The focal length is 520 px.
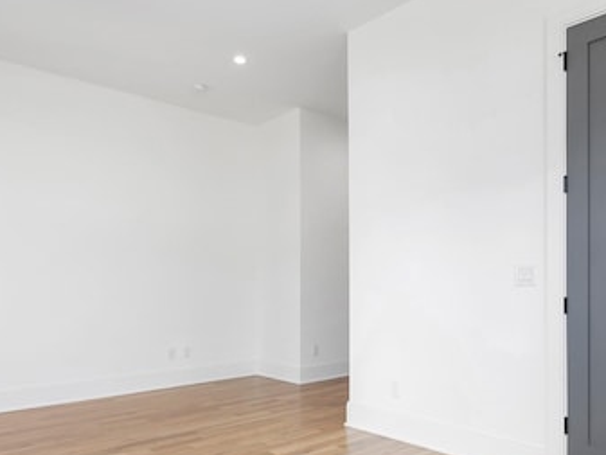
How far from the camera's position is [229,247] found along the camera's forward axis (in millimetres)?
6474

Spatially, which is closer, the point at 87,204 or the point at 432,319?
the point at 432,319

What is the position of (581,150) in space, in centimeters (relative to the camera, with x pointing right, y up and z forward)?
(154, 42, 285)

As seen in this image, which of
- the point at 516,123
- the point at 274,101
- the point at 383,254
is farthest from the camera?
the point at 274,101

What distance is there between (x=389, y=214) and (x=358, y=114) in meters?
0.89

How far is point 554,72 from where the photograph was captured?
3.01m

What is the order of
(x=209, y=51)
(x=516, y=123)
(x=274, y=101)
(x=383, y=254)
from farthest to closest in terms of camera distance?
1. (x=274, y=101)
2. (x=209, y=51)
3. (x=383, y=254)
4. (x=516, y=123)

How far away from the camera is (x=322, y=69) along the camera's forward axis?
512 cm

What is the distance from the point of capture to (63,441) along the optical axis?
12.6 ft

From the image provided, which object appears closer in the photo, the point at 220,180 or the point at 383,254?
the point at 383,254

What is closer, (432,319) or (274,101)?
(432,319)

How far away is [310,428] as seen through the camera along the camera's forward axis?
403cm

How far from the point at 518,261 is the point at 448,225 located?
57cm

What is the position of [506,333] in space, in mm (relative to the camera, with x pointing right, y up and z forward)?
(1241, -650, 3092)

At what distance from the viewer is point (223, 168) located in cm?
651

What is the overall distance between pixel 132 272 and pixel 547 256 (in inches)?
167

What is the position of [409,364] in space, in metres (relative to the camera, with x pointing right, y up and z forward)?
(0.78, -1.00, 3.71)

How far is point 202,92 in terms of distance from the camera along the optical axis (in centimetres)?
573

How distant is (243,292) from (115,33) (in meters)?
3.27

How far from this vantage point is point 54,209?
17.1 ft

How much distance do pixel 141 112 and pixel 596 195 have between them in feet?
15.4

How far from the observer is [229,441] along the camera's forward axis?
3.75 metres

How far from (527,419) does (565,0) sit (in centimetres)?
242
